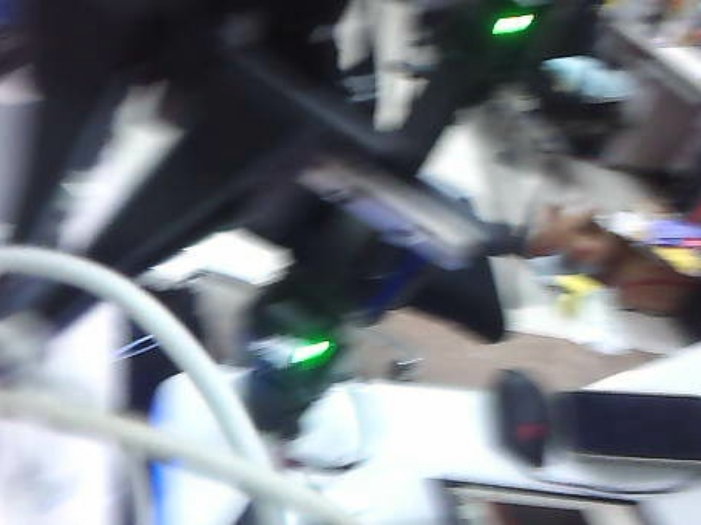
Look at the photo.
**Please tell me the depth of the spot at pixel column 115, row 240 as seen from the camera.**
~15 cm.

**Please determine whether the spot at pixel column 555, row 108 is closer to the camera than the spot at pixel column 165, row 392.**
No.

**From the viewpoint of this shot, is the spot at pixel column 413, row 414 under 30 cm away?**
No.

